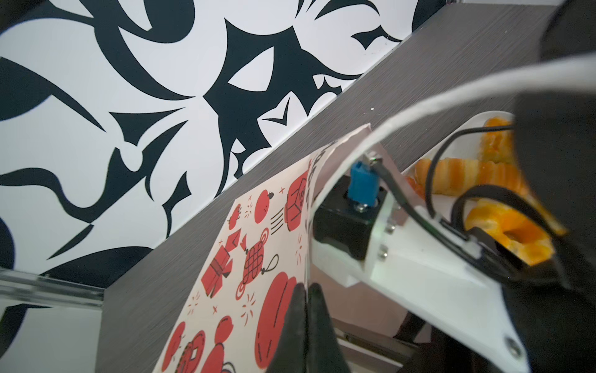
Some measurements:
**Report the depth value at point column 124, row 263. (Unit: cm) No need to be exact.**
50 cm

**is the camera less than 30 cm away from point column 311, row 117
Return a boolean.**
false

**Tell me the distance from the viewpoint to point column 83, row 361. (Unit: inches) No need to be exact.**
17 in

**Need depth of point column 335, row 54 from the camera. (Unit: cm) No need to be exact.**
51 cm

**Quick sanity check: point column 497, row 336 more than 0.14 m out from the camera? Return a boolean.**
false

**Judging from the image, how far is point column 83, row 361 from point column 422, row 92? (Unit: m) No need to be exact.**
0.87 m

